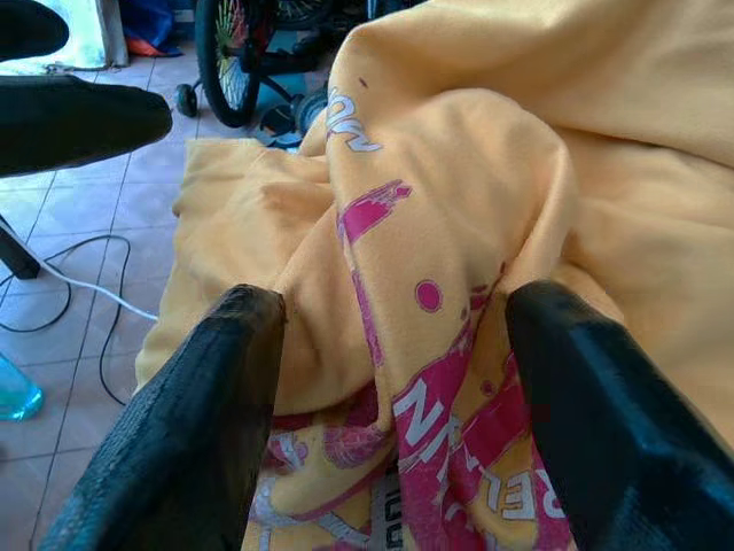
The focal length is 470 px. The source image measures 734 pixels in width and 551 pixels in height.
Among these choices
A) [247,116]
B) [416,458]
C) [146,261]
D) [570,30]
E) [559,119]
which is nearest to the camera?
[416,458]

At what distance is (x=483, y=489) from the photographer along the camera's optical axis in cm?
9.7

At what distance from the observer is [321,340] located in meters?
0.101

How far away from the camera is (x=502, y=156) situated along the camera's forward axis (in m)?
0.111

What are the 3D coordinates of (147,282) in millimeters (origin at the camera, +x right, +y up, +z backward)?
(-472, -26, -994)

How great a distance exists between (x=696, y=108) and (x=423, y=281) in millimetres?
91

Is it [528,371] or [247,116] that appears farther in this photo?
[247,116]

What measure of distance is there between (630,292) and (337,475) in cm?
8.3

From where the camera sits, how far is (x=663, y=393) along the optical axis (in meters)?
0.060

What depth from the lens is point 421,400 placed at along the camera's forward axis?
0.076 m

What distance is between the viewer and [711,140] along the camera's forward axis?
118mm

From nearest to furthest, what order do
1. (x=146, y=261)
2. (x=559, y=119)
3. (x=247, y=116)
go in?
(x=559, y=119)
(x=146, y=261)
(x=247, y=116)

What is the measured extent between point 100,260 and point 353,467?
1.109 metres

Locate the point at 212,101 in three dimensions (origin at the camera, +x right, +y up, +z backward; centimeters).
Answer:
(-39.0, 42.6, -116.8)

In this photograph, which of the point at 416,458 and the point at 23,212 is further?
the point at 23,212

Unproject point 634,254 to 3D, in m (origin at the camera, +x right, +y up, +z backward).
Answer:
(0.066, 0.004, -0.115)

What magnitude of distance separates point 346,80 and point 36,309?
106.0 centimetres

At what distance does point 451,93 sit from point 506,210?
0.043m

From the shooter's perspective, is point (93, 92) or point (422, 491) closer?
point (422, 491)

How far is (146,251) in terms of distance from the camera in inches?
41.15

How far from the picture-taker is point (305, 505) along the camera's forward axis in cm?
9.6

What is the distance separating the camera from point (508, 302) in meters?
0.088

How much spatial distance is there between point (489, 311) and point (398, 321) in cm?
2.3
